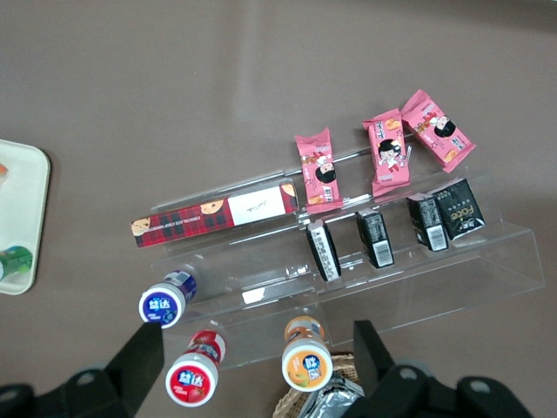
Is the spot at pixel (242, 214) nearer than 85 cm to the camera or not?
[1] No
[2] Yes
2
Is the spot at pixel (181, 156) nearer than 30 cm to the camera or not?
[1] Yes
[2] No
2
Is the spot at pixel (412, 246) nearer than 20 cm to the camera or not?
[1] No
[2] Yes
1
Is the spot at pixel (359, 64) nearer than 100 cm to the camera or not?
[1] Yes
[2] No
1
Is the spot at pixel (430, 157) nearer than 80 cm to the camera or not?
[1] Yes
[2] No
1
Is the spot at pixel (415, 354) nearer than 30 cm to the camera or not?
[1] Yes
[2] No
2
